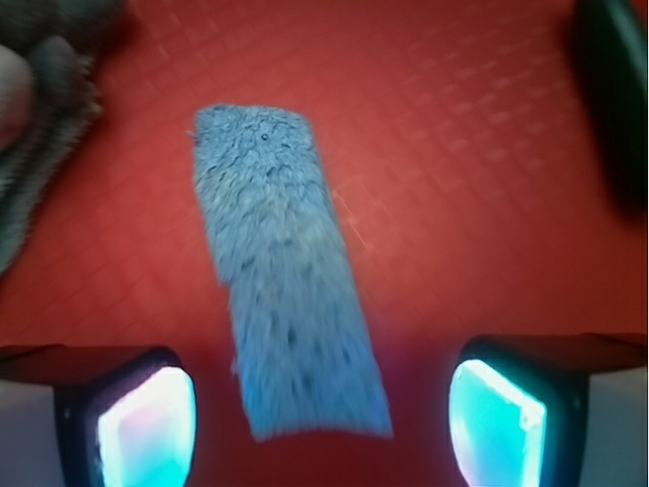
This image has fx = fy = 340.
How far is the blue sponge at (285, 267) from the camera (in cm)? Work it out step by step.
Real size ~ 6.7 cm
Edges: (250, 107), (321, 427)
Apparent size = sqrt((321 - 250)**2 + (427 - 107)**2) = 328 px
Distance from the camera = focal length * real size / apparent size = 340 * 6.7 / 328 = 6.9 cm
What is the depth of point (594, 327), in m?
0.085
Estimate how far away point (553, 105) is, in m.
0.091
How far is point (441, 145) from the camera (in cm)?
8.9
